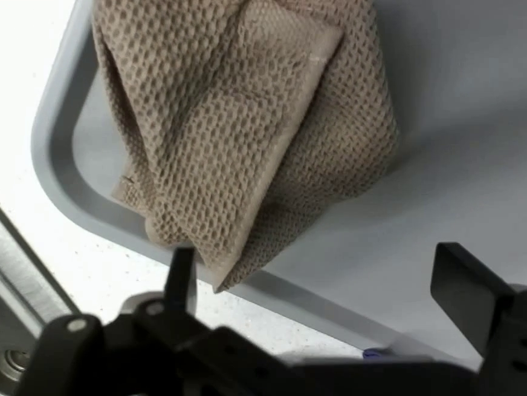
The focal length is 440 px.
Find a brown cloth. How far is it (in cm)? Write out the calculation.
Position in the image: (239, 133)
Edges: (126, 149), (393, 116)
Size in pixels = sqrt((393 - 126)^2 + (149 - 116)^2) = 269 px
True size: about 13.7 cm
Distance from the camera = focal length * true size / size in pixels = 440 * 13.7 / 269 = 22.4 cm
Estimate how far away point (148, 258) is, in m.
0.320
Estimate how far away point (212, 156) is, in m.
0.223
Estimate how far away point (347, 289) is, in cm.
33.2
